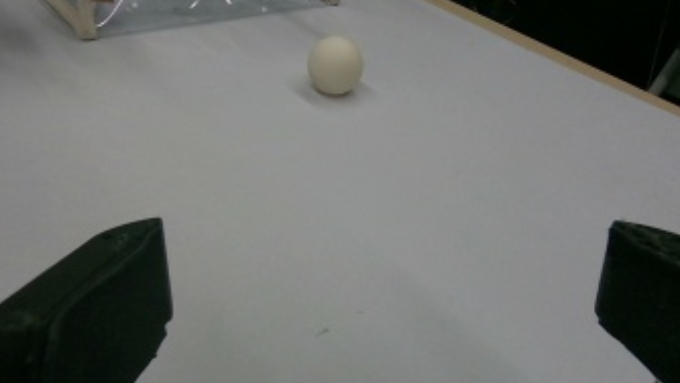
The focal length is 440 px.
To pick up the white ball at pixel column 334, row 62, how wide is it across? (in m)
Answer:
0.039 metres
